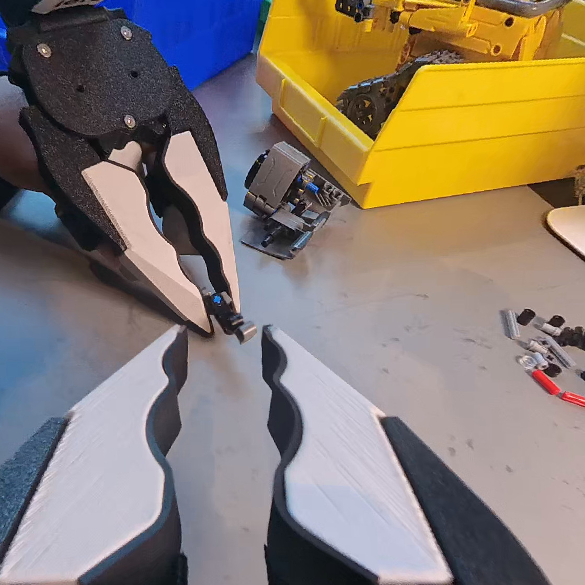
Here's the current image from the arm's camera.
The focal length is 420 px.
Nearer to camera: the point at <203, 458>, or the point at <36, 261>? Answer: the point at <203, 458>
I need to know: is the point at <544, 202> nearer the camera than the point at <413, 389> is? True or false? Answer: false
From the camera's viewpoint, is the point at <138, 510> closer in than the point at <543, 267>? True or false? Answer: true
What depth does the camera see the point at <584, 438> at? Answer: 23.5 centimeters
